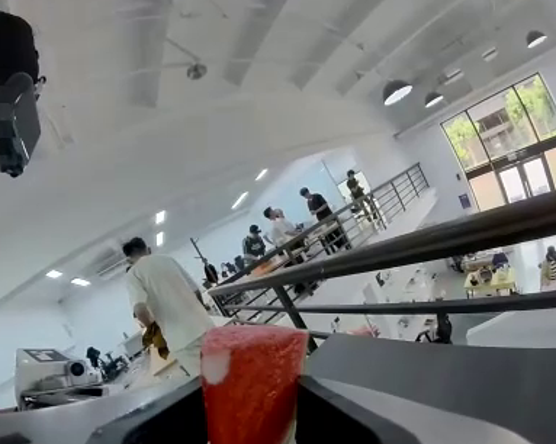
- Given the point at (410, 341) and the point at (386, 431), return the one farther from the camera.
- The point at (410, 341)
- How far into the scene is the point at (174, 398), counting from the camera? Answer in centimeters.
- 5.5 cm
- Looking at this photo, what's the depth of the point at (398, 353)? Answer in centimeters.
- 47.2 cm
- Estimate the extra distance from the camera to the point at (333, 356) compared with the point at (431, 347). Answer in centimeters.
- 17.0 cm
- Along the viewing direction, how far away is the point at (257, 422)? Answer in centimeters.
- 6.1 cm
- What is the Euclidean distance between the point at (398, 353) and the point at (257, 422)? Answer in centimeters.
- 58.4 cm
